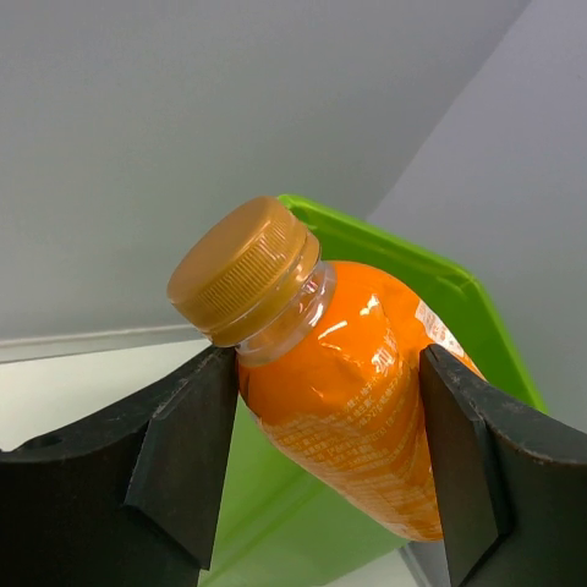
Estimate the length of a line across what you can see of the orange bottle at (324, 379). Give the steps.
Actual span ≈ 6.1 cm
Endpoints: (277, 445), (397, 280)
Span in the image = √((397 - 277)² + (445 - 280)²) = 204 px
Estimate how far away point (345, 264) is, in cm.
14.7
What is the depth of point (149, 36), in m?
0.423
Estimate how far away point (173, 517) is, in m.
0.094
